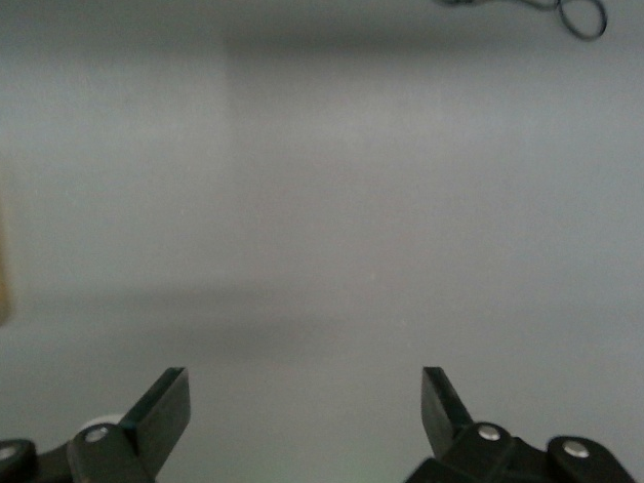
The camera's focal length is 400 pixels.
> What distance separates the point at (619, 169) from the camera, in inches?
Roughly 22.6 in.
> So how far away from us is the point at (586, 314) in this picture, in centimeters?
The point at (586, 314) sits about 61.4 cm away.
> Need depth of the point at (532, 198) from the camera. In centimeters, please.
Looks like 58.0 cm.
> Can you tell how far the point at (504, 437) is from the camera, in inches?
4.0 in from the camera.
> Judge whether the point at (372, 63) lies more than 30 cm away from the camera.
yes
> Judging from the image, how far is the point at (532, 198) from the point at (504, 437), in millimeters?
Just about 558 mm.
